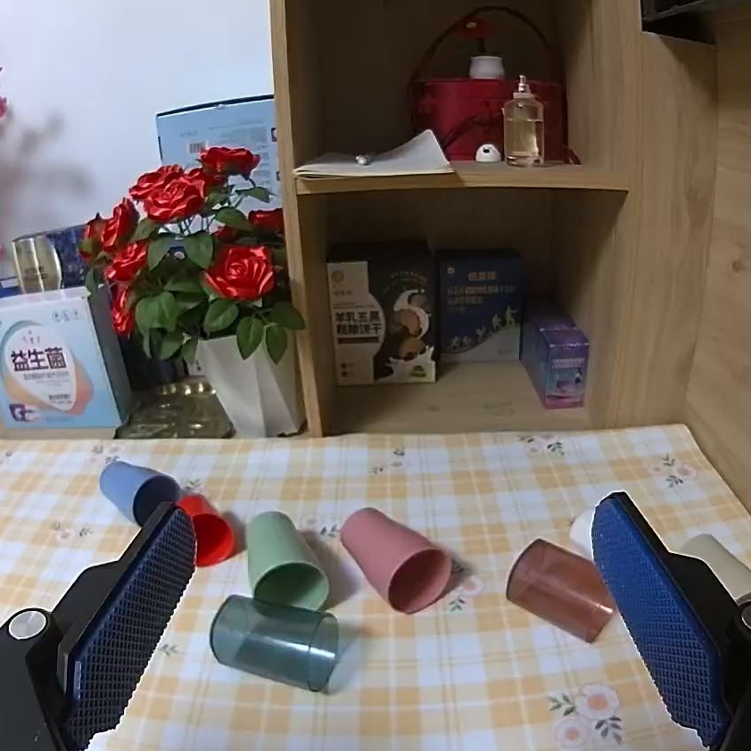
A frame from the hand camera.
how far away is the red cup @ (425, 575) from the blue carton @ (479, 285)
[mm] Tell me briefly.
roughly 586 mm

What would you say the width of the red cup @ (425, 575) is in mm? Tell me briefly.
I'd say 63 mm.

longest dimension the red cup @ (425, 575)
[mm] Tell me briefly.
Roughly 119 mm at its longest.

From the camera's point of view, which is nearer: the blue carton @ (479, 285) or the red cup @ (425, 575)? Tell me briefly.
The red cup, by the look of it.

